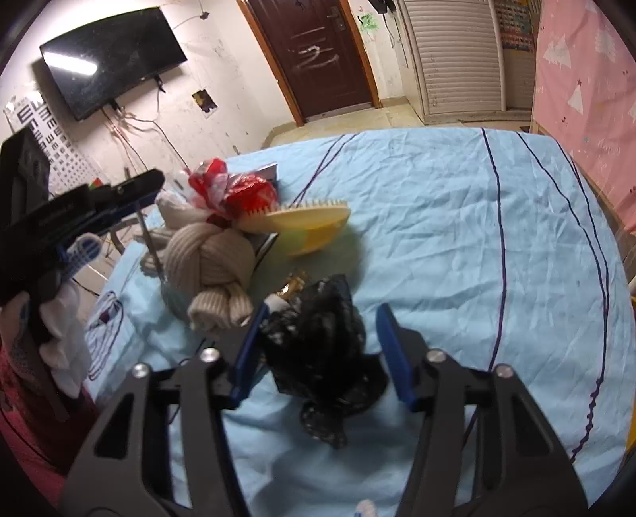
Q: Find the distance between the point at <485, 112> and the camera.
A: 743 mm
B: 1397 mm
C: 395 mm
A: B
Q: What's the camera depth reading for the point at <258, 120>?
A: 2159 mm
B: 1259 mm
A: A
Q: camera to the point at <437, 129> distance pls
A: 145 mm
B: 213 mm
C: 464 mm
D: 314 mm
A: B
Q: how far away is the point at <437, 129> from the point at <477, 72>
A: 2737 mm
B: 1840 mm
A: B
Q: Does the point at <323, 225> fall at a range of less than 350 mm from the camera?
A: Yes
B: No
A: A
